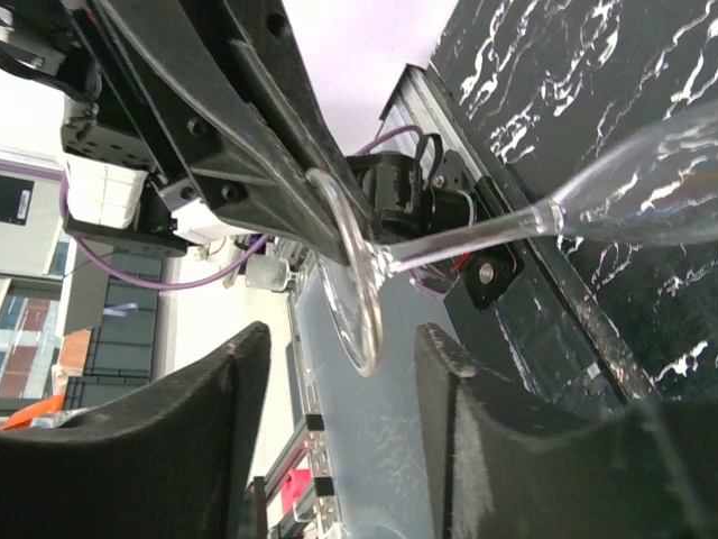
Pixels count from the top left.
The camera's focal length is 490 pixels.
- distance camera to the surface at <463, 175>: 54.0cm
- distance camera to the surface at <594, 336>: 36.8cm
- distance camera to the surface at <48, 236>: 297.0cm
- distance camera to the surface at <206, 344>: 247.9cm
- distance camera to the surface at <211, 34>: 16.5cm
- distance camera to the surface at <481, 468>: 6.4cm
